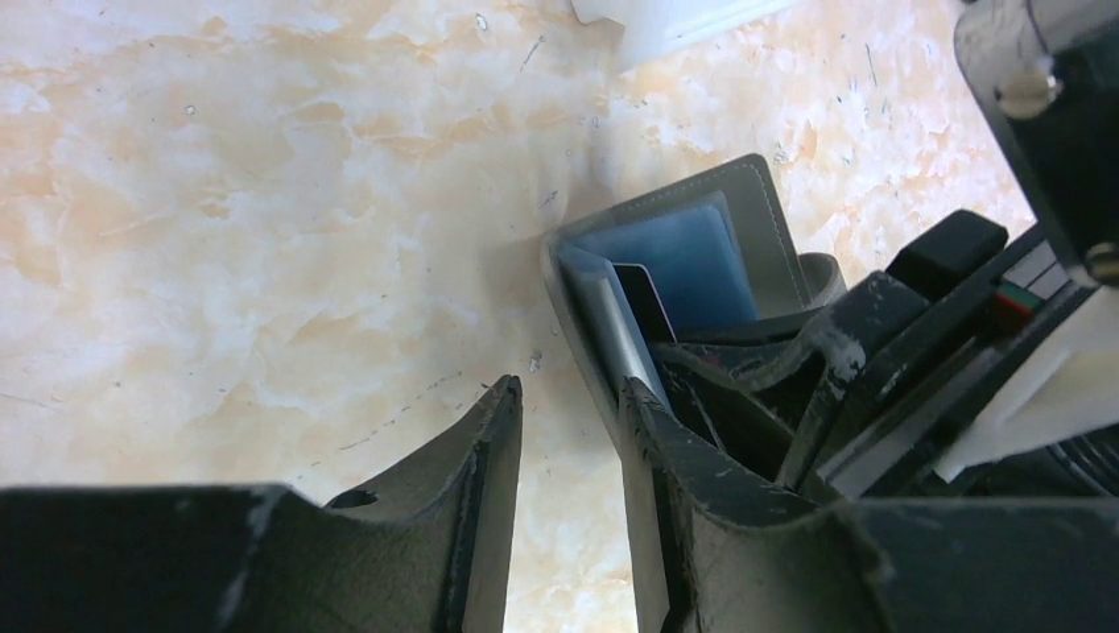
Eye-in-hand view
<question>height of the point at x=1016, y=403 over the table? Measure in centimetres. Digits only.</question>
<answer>16.7</answer>
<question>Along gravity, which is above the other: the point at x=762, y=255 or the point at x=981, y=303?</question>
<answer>point at x=981, y=303</answer>
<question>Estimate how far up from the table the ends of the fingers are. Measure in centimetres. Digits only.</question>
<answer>7.5</answer>
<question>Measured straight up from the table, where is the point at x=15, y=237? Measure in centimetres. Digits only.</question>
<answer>0.0</answer>
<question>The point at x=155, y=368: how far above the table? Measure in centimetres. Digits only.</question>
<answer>0.0</answer>
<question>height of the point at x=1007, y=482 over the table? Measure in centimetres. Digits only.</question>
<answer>15.7</answer>
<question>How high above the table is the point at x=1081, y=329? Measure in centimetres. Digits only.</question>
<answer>17.4</answer>
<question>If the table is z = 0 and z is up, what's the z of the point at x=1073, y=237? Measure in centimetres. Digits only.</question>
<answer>17.6</answer>
